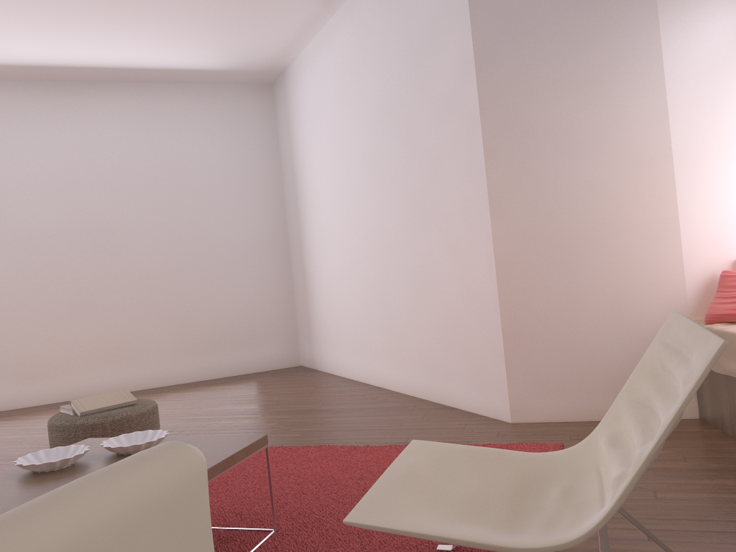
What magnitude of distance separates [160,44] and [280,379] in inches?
132

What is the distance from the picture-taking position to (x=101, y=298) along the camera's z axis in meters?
6.57

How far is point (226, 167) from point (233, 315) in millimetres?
1653

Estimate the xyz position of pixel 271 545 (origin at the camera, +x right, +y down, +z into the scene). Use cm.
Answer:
(-35, 98, 232)

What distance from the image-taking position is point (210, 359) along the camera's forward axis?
6.94 meters

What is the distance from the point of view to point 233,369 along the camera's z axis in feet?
23.1

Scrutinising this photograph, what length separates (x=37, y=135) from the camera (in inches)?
252

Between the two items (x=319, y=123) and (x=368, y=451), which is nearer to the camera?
(x=368, y=451)

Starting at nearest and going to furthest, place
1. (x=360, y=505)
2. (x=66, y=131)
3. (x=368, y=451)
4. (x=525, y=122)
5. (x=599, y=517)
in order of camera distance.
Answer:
(x=599, y=517) → (x=360, y=505) → (x=368, y=451) → (x=525, y=122) → (x=66, y=131)

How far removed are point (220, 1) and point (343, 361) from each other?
331cm

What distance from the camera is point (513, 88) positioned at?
3702 mm

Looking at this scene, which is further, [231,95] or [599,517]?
[231,95]

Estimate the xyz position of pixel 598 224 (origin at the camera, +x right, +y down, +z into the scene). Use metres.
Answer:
(1.29, -0.29, 3.58)

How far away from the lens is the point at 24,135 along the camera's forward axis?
6361 mm

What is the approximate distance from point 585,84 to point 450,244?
126 cm

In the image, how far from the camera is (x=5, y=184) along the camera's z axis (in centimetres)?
629

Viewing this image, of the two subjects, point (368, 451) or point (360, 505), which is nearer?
point (360, 505)

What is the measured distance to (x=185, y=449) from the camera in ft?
2.86

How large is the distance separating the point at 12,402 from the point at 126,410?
338 centimetres

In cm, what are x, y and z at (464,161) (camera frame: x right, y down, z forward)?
(60, -71, 395)

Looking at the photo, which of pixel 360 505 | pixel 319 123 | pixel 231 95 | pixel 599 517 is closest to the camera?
pixel 599 517

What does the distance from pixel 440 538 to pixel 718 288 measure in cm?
258

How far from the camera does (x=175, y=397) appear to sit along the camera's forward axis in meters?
5.94
